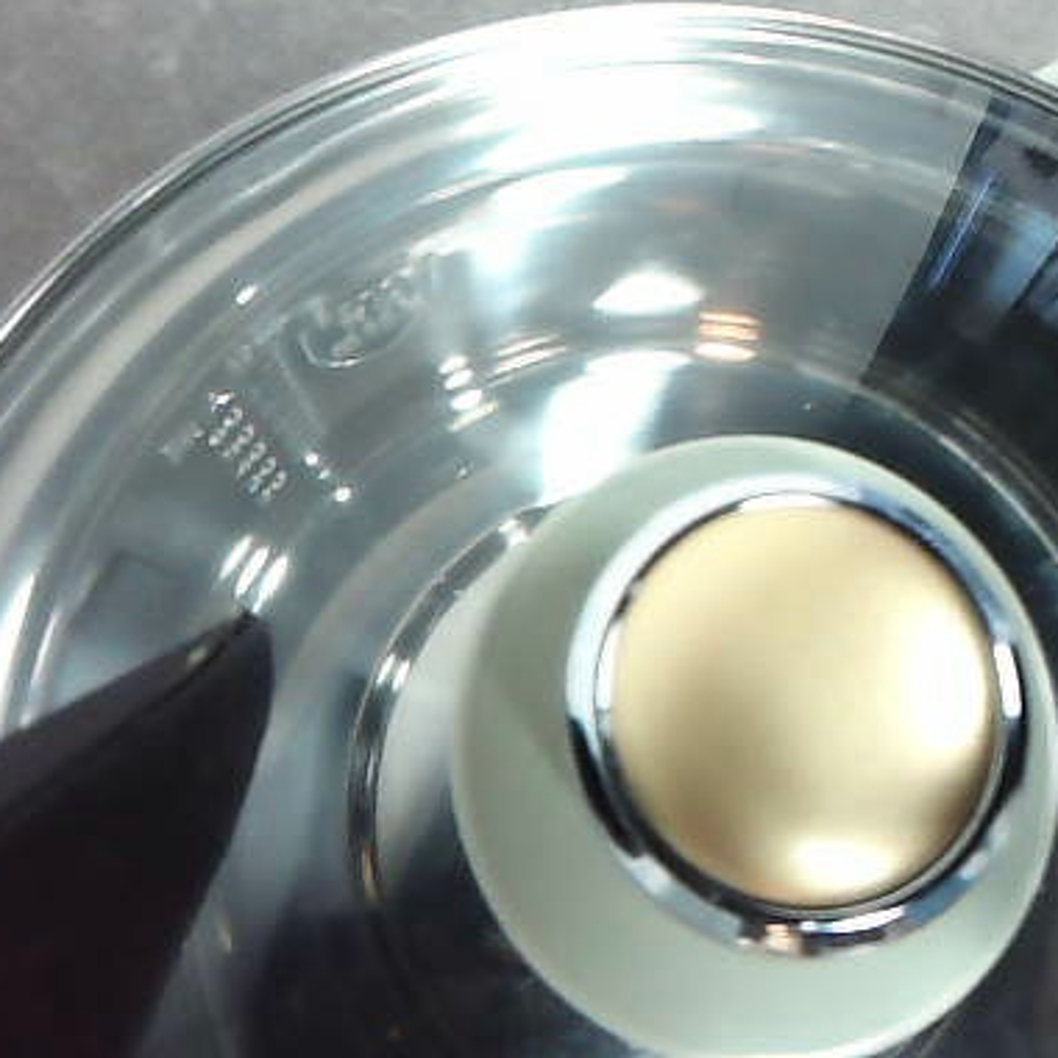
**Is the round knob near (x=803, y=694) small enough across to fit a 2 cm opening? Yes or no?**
No

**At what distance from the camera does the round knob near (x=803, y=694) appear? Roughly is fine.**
13 cm.

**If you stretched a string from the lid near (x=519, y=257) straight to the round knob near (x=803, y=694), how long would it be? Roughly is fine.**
It's about 13 cm.

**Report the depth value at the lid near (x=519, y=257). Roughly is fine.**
About 23 cm.

